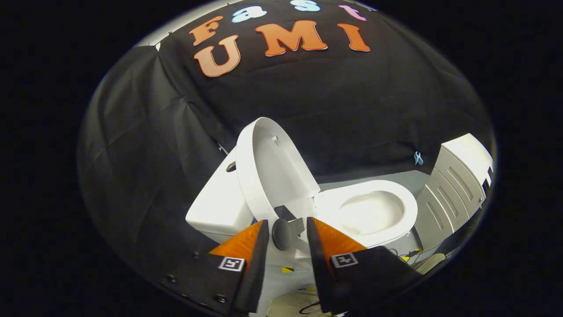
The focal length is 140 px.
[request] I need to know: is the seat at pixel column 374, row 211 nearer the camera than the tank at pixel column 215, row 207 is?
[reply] No
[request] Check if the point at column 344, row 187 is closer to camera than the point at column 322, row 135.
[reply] Yes
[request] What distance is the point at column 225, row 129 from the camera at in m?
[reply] 1.03 meters
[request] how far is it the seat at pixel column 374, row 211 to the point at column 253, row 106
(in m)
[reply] 1.01 meters
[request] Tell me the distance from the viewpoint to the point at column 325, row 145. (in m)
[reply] 1.04 meters
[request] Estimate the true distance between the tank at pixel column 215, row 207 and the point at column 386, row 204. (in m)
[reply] 0.68 meters
